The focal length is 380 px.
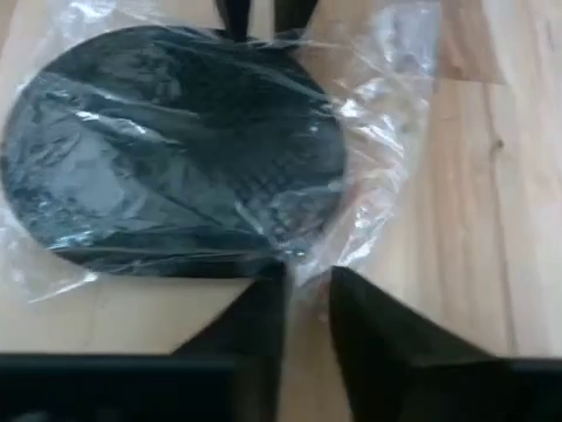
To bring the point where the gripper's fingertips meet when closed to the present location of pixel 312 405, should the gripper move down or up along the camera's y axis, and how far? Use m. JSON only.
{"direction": "down", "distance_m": 0.033}

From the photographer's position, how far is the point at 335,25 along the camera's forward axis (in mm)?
137

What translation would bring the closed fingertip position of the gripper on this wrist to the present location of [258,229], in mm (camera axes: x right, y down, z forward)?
(-15, -14, 1)

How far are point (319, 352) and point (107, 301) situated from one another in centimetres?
6.0

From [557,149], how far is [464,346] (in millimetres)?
104

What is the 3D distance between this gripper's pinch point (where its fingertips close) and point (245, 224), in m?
0.02

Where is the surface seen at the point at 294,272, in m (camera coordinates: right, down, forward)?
(0.004, 0.018, 0.110)

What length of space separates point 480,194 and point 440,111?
3.1 centimetres

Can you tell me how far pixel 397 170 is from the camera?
0.12 m

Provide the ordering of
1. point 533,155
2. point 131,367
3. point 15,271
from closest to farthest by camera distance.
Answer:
1. point 131,367
2. point 15,271
3. point 533,155

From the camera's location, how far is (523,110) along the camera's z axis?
0.442 feet

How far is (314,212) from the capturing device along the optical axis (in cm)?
11.4

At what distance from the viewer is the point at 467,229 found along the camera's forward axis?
120 mm

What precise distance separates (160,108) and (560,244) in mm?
133

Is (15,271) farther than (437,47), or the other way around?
(437,47)

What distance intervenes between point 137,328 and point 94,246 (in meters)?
0.03

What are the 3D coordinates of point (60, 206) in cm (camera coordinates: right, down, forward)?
(-6.3, -0.1, 10.6)

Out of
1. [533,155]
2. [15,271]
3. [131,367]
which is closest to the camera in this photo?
[131,367]

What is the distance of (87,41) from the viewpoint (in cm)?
12.0

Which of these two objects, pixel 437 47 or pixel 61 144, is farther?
pixel 437 47

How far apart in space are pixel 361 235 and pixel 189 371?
87 millimetres

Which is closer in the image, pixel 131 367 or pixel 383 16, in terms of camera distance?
pixel 131 367

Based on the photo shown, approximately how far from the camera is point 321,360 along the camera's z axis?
105mm

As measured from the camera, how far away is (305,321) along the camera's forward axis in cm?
10.7

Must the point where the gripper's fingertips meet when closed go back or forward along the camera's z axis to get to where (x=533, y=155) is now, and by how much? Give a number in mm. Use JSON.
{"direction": "forward", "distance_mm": 21}

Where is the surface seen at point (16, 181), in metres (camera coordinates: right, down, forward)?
(-0.076, -0.009, 0.107)

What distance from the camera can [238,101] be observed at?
0.12 metres
